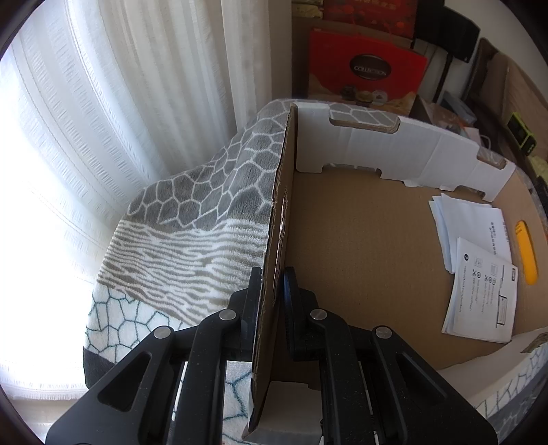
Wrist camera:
**Question:** Which is the more faraway one, point 208,226 or point 391,103?
(a) point 208,226
(b) point 391,103
**Answer:** b

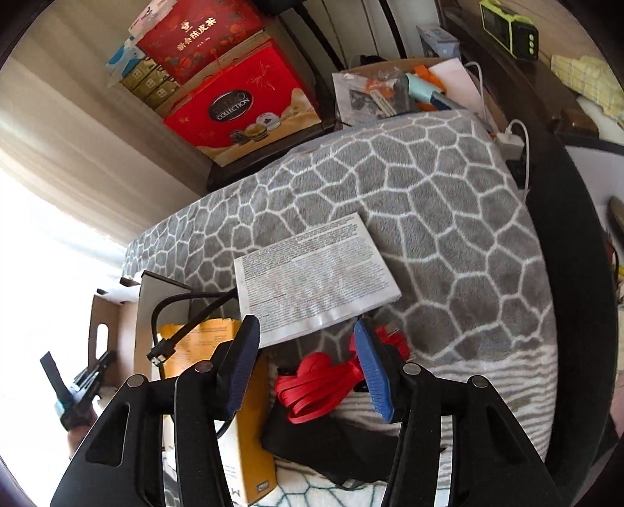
**Question:** Which is the more faraway one, point 311,389 or point 187,165?
(a) point 311,389
(b) point 187,165
**Answer:** b

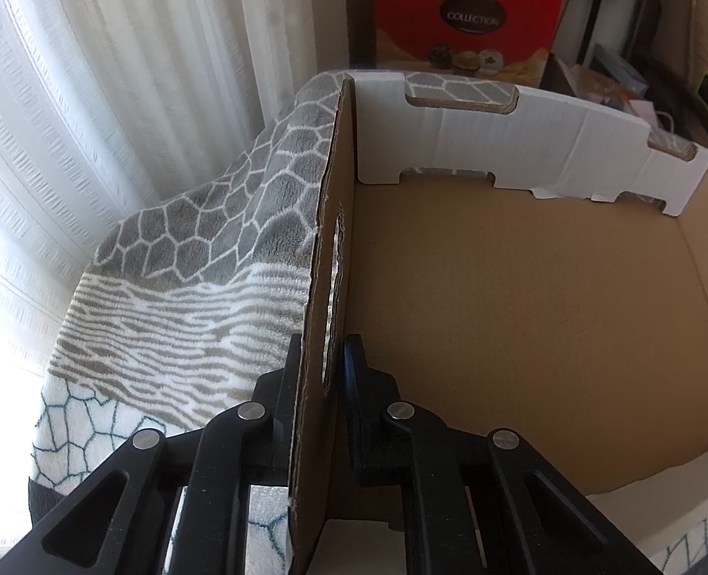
**Question:** Which is the more faraway one, point 108,75 or point 289,433?
(a) point 108,75
(b) point 289,433
**Answer:** a

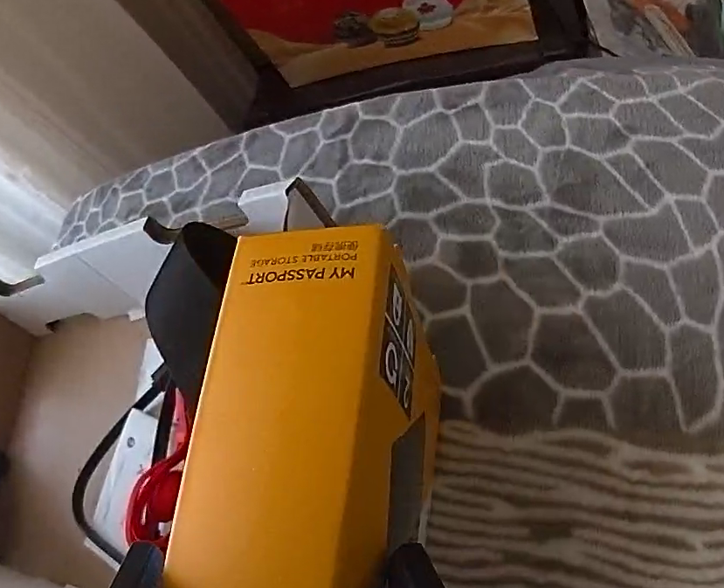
**Question:** Which is the more faraway one, point 37,371 or point 32,487?
(a) point 37,371
(b) point 32,487
**Answer:** a

